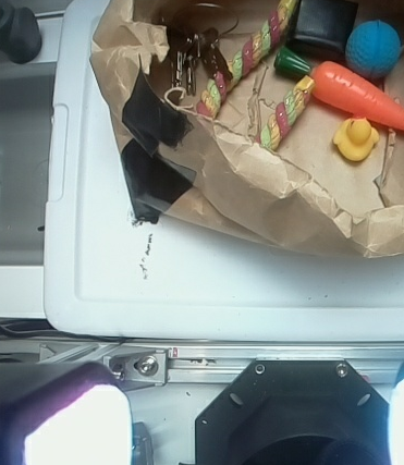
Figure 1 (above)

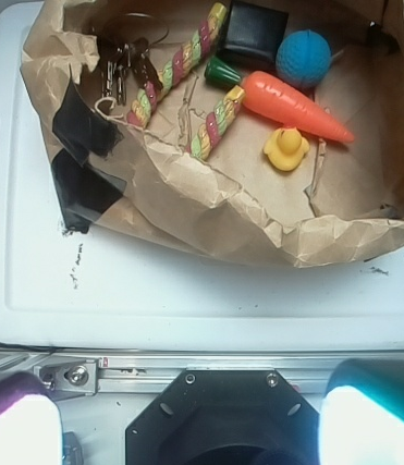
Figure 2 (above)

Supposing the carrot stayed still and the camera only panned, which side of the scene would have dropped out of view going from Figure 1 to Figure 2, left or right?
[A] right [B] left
[B] left
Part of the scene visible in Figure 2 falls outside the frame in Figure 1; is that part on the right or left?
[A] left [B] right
[B] right
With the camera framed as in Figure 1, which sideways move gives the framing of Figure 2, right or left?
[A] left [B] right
[B] right
